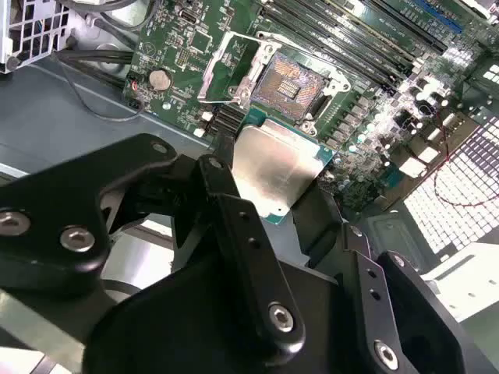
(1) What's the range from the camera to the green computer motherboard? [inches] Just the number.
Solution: 11.5
